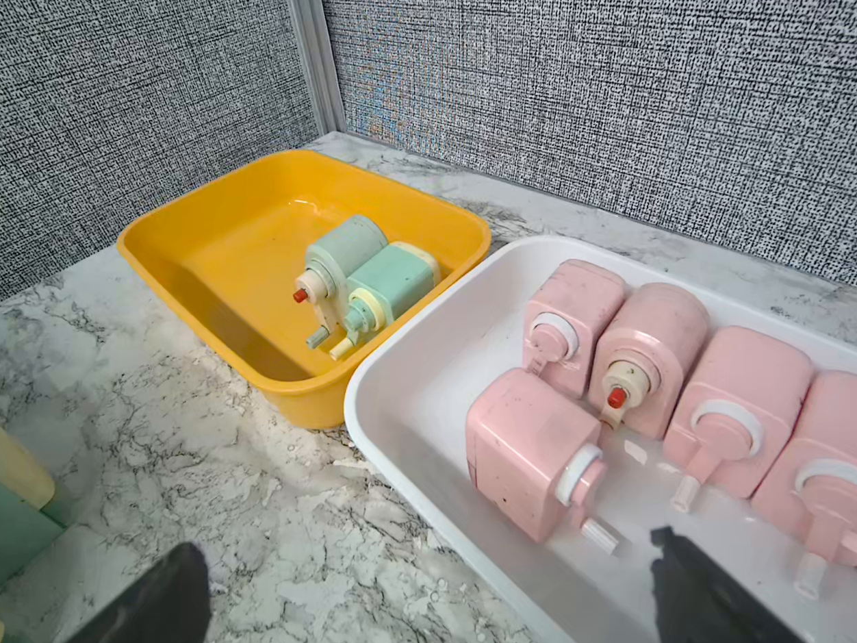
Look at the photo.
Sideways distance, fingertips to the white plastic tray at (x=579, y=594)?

Right: 0.087 m.

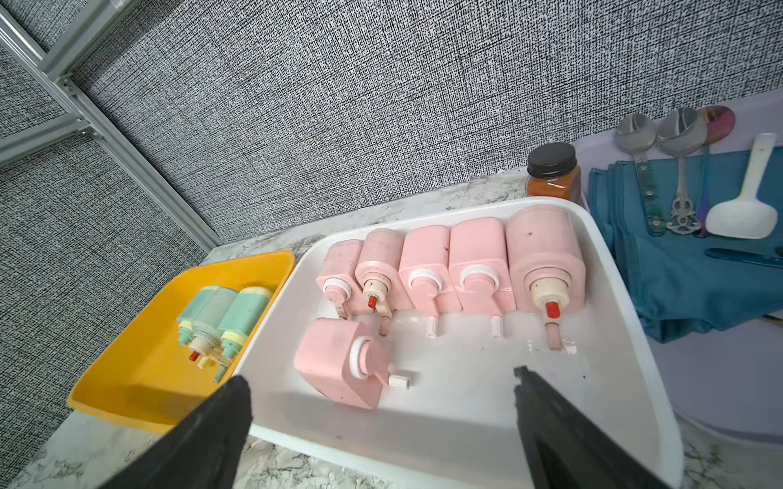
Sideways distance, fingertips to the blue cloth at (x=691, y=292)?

Right: 0.233 m.

